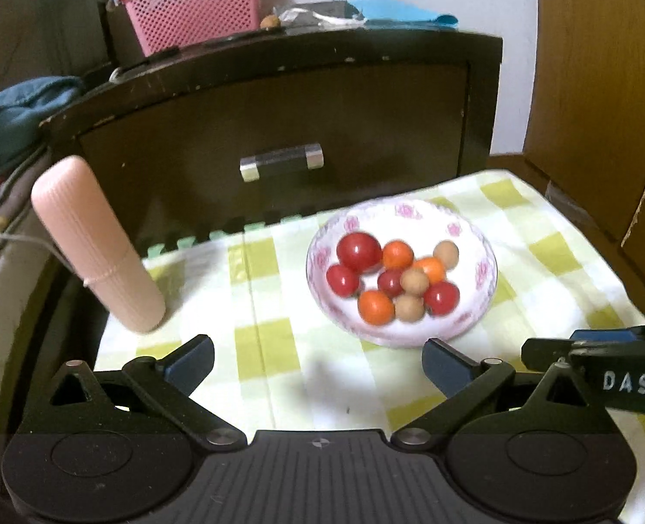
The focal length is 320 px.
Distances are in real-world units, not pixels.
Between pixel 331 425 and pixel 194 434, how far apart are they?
0.196 meters

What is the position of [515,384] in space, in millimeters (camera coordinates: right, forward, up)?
(58, 80, -37)

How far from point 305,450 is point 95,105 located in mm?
370

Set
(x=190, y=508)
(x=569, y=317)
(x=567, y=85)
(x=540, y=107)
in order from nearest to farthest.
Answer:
1. (x=190, y=508)
2. (x=569, y=317)
3. (x=567, y=85)
4. (x=540, y=107)

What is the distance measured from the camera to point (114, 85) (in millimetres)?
248

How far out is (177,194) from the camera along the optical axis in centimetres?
35.4

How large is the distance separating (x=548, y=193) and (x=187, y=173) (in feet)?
3.034

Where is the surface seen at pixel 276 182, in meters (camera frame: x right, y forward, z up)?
(-0.053, 0.370, 0.093)

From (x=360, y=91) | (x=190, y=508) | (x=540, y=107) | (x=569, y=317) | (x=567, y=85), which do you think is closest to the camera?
(x=190, y=508)

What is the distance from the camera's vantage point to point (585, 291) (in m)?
0.267

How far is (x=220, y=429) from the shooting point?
0.063 m

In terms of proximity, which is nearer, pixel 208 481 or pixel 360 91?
pixel 208 481

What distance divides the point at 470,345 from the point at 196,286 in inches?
11.33

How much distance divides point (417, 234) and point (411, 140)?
116mm

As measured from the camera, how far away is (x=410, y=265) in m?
0.303

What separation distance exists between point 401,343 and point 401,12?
0.496 meters

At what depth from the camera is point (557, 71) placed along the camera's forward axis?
0.569 m

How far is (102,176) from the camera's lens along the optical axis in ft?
1.022

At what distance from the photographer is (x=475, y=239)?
0.307 metres

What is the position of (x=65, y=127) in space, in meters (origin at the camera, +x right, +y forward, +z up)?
(-0.289, 0.255, 0.153)

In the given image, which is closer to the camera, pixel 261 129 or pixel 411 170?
pixel 261 129

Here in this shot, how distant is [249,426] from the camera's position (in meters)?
0.232

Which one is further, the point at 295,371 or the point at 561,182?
the point at 561,182
